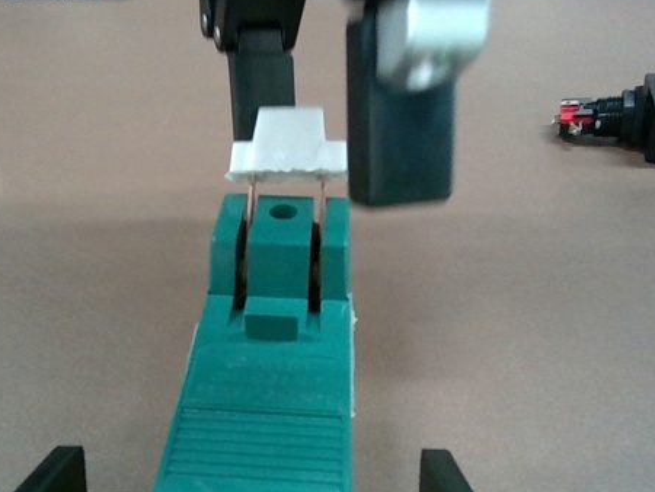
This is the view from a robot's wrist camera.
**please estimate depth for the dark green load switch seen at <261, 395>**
13.7 cm.

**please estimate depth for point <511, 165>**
31.4 cm.

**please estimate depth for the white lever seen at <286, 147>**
18.4 cm.

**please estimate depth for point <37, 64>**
43.9 cm.

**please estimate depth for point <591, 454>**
16.4 cm.

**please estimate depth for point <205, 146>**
32.2 cm.

